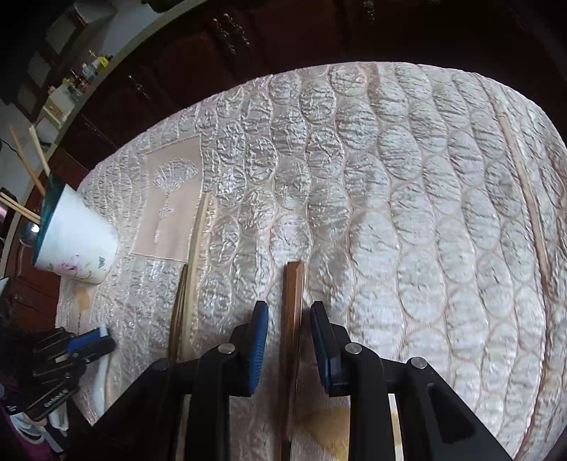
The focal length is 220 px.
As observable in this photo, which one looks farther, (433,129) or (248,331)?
(433,129)

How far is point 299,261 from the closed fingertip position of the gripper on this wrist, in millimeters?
31

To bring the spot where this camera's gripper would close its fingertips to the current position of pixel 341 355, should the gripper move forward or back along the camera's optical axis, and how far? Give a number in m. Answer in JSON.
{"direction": "back", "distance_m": 0.053}

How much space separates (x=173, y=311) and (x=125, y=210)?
0.195m

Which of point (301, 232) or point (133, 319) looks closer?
point (301, 232)

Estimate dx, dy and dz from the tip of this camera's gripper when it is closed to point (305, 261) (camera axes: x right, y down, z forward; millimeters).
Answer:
(11, -29, 11)

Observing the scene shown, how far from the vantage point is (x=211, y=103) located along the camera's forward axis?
177 millimetres

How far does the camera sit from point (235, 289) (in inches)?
5.77

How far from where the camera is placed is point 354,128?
141 mm

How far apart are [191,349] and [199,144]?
0.617 feet

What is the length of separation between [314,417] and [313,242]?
110mm

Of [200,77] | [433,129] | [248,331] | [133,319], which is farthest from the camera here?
[200,77]

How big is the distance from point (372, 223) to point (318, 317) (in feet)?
0.232

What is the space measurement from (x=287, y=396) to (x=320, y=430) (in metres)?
0.029

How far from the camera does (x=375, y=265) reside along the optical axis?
12.3 cm

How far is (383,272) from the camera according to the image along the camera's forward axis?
12.0cm

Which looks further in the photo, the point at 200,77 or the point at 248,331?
the point at 200,77

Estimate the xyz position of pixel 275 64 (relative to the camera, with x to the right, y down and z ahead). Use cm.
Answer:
(-3.8, -60.9, 52.2)

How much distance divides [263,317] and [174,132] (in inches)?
8.70

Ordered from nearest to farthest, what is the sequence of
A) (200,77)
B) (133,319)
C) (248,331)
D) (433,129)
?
(248,331) < (433,129) < (133,319) < (200,77)

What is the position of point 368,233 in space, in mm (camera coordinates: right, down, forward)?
(52, -11, 131)

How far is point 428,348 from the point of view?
93mm

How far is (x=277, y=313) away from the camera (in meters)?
0.132

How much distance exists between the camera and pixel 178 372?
0.067 meters

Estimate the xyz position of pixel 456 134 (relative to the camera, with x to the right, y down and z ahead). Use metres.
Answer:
(0.130, -0.089, 0.111)

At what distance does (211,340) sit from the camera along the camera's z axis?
0.138m

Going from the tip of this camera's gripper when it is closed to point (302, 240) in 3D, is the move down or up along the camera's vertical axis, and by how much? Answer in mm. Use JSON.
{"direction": "up", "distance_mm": 43}
